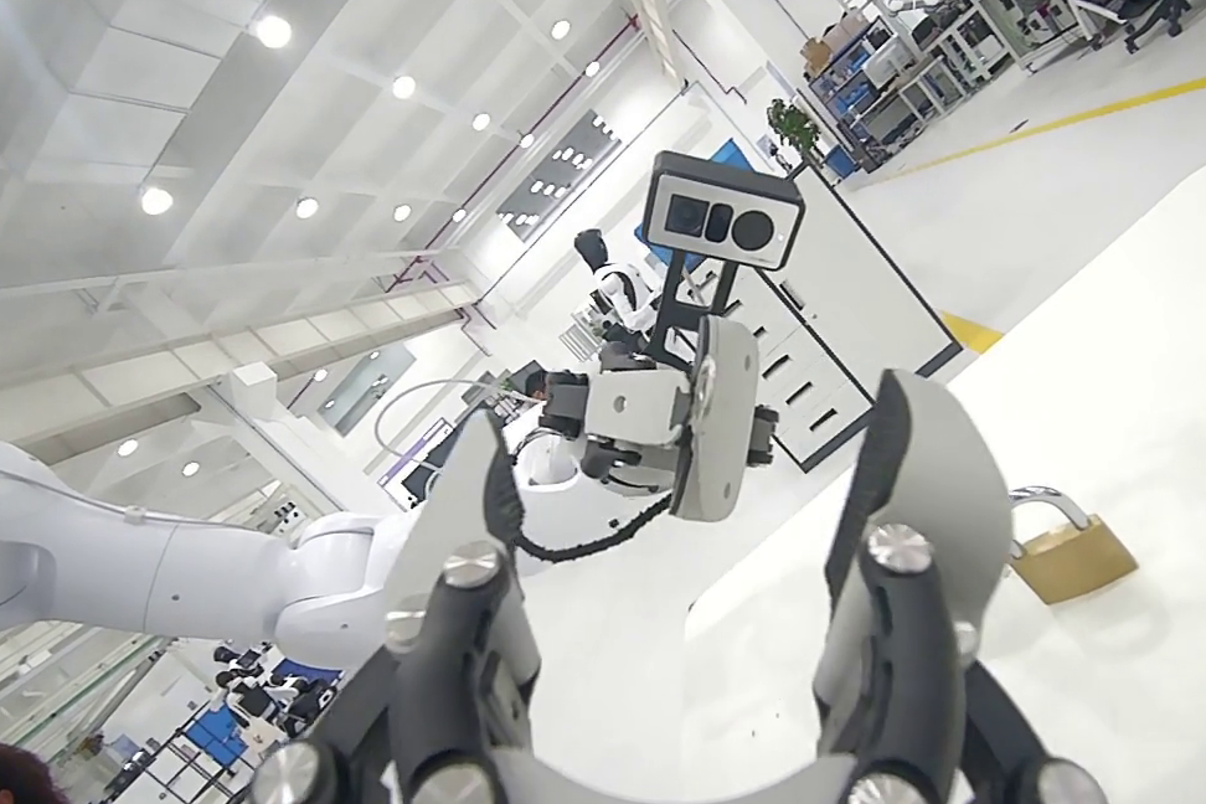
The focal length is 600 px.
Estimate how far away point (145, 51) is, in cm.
286.0
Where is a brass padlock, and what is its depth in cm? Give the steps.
Pixel: (1080, 556)
Opposite edges: (1020, 575), (1090, 515)
Size in the image = √((1090 − 1020)² + (575 − 515)²) = 92 px
Physical size ≈ 4.1 cm
Distance from the camera = focal length × physical size ÷ size in the image = 600 × 4.1 ÷ 92 = 26.7 cm
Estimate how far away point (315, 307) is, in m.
5.431
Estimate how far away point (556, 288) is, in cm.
505.4
